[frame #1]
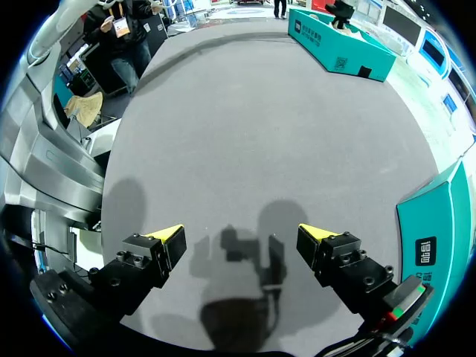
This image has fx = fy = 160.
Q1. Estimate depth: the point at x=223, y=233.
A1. About 0.216 m

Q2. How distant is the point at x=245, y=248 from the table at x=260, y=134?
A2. About 0.192 m

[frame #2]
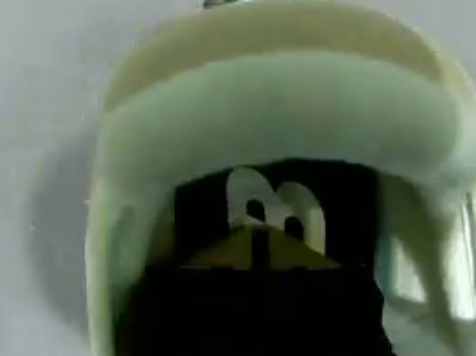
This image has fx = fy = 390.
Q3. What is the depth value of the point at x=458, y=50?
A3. About 0.145 m

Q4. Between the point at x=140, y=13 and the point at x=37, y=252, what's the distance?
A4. About 0.111 m

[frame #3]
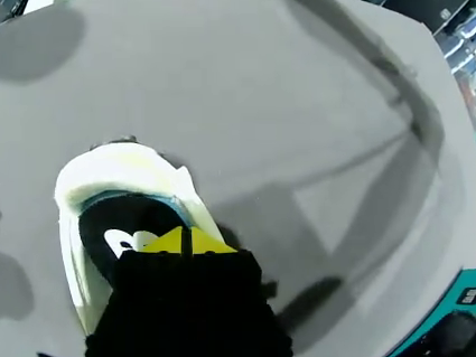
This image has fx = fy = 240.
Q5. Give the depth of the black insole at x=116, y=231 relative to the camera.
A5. About 0.108 m

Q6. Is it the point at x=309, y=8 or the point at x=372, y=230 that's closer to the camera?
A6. The point at x=372, y=230

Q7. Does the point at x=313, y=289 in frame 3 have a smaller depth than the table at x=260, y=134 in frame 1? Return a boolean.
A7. True

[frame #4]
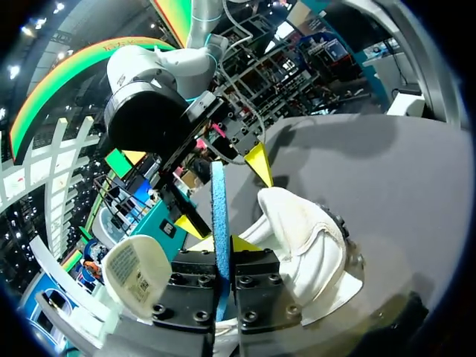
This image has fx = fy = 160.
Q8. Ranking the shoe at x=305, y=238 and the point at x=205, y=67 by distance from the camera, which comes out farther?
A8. The point at x=205, y=67

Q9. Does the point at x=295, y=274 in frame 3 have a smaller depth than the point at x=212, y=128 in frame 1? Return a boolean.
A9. True

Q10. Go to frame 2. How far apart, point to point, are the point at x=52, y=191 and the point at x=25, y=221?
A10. About 0.021 m

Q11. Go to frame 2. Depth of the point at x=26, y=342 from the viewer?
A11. About 0.157 m

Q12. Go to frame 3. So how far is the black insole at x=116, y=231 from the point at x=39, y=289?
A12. About 0.150 m

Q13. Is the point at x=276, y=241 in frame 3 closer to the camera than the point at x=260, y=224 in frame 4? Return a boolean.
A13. False

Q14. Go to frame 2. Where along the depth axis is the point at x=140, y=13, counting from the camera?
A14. About 0.145 m

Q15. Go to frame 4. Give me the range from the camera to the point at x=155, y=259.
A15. About 0.120 m

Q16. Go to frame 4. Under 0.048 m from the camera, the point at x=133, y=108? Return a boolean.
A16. False

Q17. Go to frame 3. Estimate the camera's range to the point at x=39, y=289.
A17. About 0.147 m

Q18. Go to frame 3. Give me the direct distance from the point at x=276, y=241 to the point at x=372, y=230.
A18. About 0.129 m

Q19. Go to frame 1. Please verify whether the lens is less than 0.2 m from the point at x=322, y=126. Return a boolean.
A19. False

